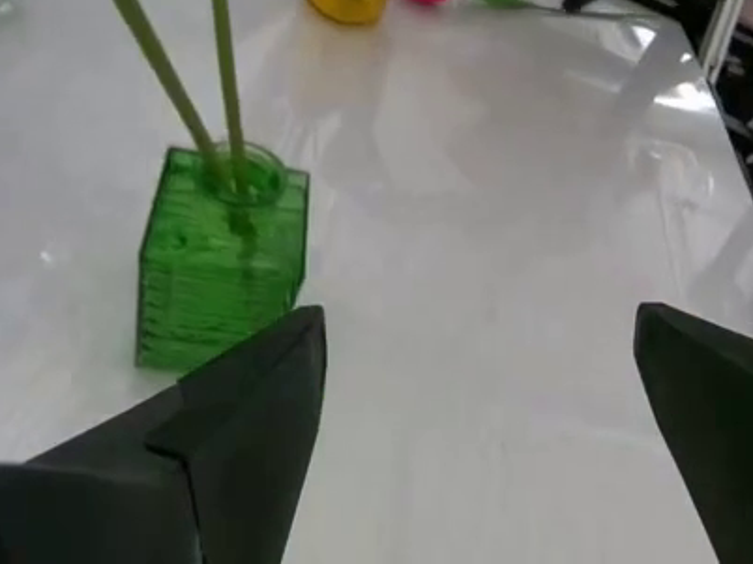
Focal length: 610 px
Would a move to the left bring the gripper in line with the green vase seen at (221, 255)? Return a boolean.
True
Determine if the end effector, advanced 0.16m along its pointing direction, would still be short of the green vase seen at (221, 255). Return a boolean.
False
